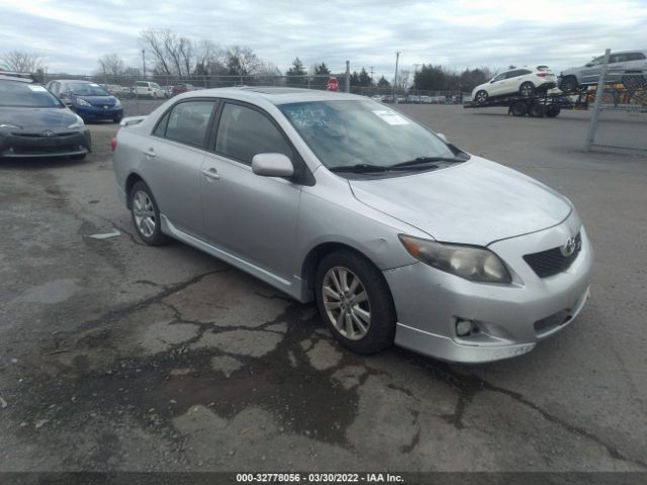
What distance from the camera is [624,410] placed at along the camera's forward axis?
259 centimetres

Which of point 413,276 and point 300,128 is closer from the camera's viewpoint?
point 413,276

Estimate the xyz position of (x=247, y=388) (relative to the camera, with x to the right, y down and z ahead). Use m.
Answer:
(-0.45, 0.87, 2.75)

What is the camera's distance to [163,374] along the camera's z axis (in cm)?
288

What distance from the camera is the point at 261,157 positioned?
317cm

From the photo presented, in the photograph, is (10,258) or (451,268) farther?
(10,258)

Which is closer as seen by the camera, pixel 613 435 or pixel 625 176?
pixel 613 435

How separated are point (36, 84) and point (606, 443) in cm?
1193

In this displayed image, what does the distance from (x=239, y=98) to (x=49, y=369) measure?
247 centimetres

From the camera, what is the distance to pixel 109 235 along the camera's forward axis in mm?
5414

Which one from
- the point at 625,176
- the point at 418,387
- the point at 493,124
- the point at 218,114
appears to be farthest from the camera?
the point at 493,124

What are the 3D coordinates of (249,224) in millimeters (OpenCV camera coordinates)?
(-577, -137, 3596)

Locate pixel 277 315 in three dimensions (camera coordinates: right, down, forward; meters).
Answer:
(-0.36, 0.57, 3.60)

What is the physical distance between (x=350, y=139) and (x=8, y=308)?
3001 mm

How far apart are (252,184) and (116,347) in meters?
1.49

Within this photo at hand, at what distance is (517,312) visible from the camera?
2562 mm

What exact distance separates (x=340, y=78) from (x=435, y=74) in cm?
6160

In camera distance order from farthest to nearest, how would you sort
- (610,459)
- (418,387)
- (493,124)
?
(493,124), (418,387), (610,459)

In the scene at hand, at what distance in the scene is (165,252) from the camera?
16.2 ft

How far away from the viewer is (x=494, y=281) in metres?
2.59

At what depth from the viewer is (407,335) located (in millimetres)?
2766

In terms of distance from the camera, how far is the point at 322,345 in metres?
3.20

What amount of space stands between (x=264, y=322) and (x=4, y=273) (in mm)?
2671
